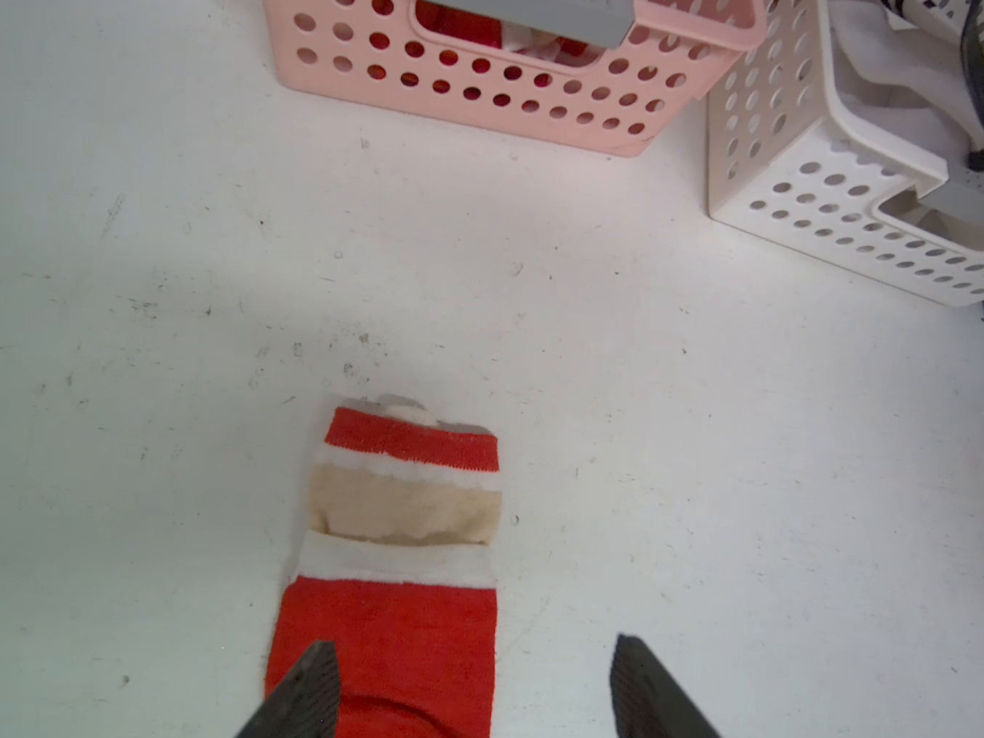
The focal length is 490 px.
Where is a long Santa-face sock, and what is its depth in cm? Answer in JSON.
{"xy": [393, 592], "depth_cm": 18.3}
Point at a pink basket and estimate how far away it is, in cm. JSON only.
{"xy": [350, 40], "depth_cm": 20.1}
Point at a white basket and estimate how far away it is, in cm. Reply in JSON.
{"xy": [809, 169], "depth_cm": 23.2}
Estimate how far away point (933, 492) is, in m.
0.277
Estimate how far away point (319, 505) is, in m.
0.185
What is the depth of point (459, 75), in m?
0.218
